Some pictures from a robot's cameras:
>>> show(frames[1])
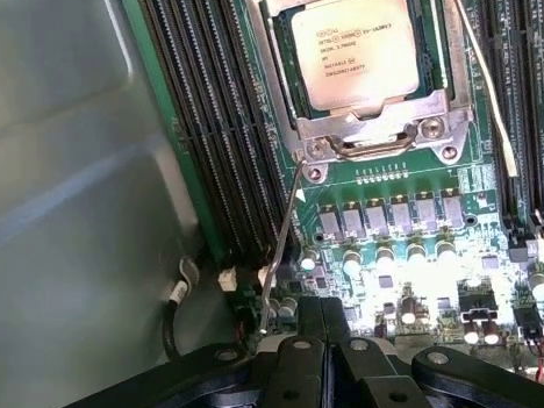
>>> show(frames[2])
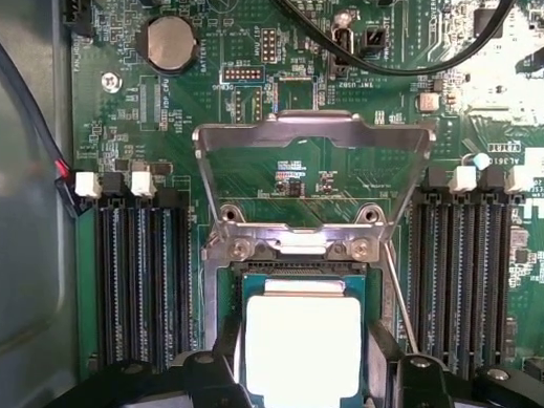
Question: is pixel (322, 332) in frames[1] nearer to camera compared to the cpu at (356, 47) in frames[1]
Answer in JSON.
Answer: {"result": true}

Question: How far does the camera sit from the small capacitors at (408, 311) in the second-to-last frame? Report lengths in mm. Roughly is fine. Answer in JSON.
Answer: {"result_mm": 210}

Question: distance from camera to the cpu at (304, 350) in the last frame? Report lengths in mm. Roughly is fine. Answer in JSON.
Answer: {"result_mm": 142}

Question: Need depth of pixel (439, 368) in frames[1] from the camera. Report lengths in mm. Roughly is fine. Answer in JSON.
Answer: {"result_mm": 96}

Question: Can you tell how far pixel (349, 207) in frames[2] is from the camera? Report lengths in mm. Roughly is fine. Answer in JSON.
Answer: {"result_mm": 165}

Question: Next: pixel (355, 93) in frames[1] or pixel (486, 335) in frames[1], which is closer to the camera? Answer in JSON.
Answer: {"result": "pixel (355, 93) in frames[1]"}

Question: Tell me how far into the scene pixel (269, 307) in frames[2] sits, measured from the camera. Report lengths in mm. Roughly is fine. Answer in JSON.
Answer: {"result_mm": 144}

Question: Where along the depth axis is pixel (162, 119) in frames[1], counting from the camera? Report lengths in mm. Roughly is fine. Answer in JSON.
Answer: {"result_mm": 210}

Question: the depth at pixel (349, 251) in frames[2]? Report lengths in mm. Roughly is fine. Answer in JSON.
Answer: {"result_mm": 159}

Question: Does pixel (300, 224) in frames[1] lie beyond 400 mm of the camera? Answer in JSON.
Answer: {"result": false}

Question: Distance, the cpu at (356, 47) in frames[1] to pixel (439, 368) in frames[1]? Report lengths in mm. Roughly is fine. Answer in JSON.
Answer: {"result_mm": 117}

